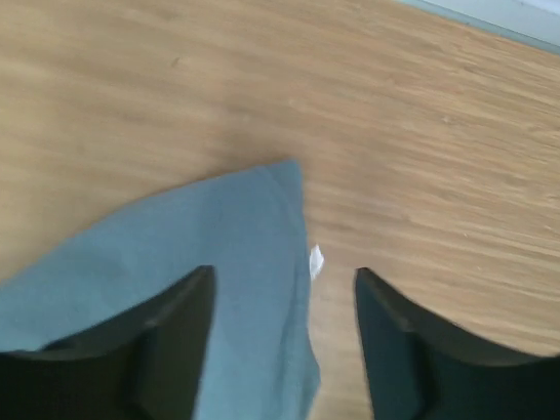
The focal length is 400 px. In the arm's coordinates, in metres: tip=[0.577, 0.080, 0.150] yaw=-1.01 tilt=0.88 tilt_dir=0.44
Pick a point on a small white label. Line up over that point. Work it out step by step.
Small white label: at (316, 261)
Going straight down, the gripper lands at: (258, 255)
Gap right in the image ~ 0.040 m
Gap up in the image ~ -0.005 m
Image right, in the arm's axes = (cos(yaw), sin(yaw)) = (cos(-1.01), sin(-1.01)) = (0.532, -0.847)
Image up, in the arm's axes = (-sin(yaw), cos(yaw)) = (0.847, 0.532)
Move = gap right * image right + gap up * image up = 0.040 * (0.532, -0.847) + (-0.005) * (0.847, 0.532) = (0.017, -0.037) m
New position = tip + move = (0.577, 0.080) + (0.017, -0.037) = (0.594, 0.043) m
Distance to move = sqrt(0.017**2 + (-0.037)**2) = 0.041 m
Lined up already (within 0.02 m)? 0.041 >= 0.02, so no
